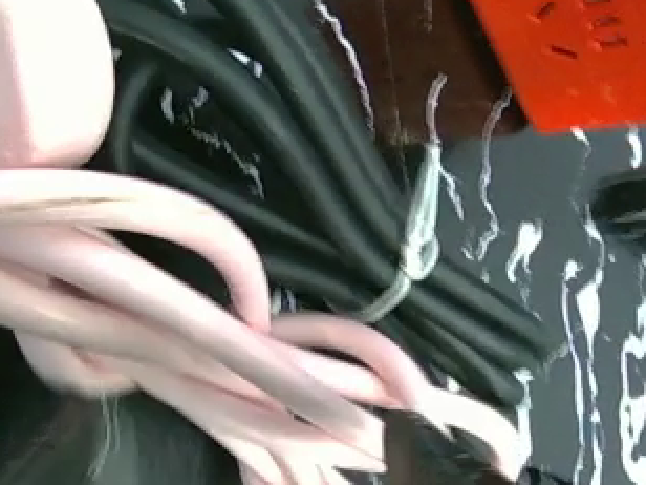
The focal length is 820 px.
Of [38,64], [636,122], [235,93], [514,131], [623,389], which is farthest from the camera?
[623,389]

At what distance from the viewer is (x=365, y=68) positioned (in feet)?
0.71

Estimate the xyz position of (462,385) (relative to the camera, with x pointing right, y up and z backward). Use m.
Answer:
(0.034, -0.036, -0.205)

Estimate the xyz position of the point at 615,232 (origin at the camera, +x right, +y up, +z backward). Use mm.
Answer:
(63, 2, -185)

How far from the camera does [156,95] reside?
0.17 meters

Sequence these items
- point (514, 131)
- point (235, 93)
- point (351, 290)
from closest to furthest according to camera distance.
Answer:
point (235, 93), point (351, 290), point (514, 131)

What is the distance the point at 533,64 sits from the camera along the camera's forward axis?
244mm

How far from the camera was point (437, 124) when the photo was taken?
9.28 inches

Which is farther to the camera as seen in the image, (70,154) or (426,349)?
(426,349)

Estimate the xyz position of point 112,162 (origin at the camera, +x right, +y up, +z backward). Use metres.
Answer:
(-0.036, 0.014, -0.140)

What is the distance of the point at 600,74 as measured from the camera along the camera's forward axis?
23.5 cm

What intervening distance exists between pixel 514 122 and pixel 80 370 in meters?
0.17

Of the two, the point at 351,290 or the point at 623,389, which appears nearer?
the point at 351,290

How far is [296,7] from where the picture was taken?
0.20 meters

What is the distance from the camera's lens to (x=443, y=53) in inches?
9.33

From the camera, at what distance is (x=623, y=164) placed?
313 mm

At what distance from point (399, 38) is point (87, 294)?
12.9 centimetres

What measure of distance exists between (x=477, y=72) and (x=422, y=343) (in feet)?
0.31

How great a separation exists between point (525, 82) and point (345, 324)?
120 millimetres

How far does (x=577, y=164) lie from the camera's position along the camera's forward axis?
290mm

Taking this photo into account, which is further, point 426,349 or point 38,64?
point 426,349

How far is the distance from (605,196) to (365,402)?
7.1 centimetres

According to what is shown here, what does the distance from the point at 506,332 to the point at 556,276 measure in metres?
0.09
